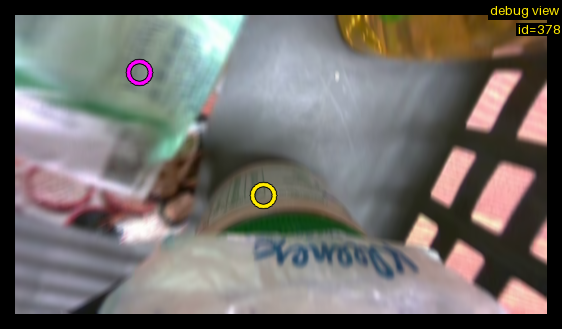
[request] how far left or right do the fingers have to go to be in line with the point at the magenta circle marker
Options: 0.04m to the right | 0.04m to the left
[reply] 0.04m to the left
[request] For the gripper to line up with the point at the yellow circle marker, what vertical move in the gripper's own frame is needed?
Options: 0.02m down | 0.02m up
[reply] 0.02m up
